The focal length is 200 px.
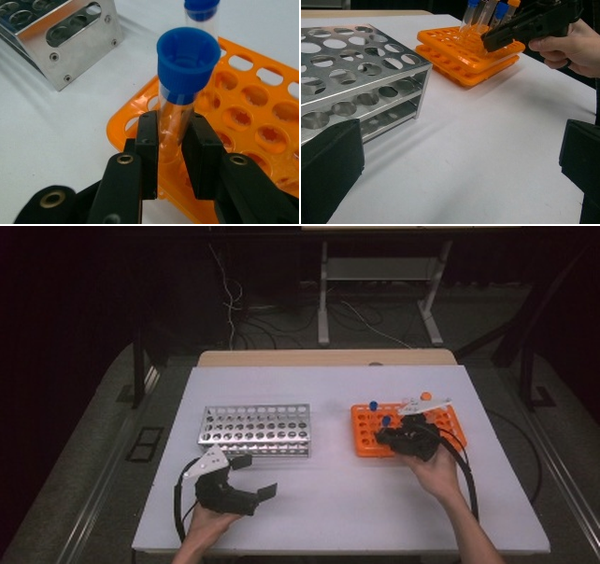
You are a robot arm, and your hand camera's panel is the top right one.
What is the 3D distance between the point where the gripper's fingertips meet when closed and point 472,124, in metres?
0.16

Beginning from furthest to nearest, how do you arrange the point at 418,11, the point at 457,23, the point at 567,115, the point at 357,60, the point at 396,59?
the point at 418,11, the point at 457,23, the point at 567,115, the point at 396,59, the point at 357,60

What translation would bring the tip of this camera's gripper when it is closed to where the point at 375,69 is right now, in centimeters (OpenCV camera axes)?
(-6.9, -4.3, 5.5)

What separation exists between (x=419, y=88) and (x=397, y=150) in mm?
68

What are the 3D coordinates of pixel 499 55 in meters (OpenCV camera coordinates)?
(0.086, -0.100, 0.362)

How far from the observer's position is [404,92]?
0.20 metres

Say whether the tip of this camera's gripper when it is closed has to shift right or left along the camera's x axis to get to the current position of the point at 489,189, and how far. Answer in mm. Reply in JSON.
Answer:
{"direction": "right", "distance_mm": 33}

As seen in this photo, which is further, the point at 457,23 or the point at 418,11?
the point at 418,11

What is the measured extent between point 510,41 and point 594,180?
0.27 metres

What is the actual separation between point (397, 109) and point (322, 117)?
0.292ft

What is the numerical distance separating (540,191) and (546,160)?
0.06 metres

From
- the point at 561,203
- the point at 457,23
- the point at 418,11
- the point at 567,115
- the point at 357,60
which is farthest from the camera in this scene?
the point at 418,11

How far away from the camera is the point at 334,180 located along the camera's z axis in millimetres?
66

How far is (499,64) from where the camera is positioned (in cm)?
38.5

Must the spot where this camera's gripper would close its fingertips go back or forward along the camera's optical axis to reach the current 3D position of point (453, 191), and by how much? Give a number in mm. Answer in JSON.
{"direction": "forward", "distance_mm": 72}

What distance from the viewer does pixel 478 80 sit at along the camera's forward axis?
32.7cm

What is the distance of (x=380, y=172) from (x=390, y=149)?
0.03 m

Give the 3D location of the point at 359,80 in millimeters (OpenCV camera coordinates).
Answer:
(-66, -23, 145)

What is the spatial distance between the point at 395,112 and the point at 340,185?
0.499ft

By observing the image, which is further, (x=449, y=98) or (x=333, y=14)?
(x=333, y=14)

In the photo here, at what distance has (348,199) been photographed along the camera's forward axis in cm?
15.2

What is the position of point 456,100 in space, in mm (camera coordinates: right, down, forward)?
(9, -17, 300)

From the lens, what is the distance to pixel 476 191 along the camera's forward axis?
0.634 feet

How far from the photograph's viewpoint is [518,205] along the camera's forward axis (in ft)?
0.65

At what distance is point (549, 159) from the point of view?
0.26 m

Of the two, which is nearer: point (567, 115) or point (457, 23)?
point (567, 115)

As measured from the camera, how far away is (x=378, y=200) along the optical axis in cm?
15.8
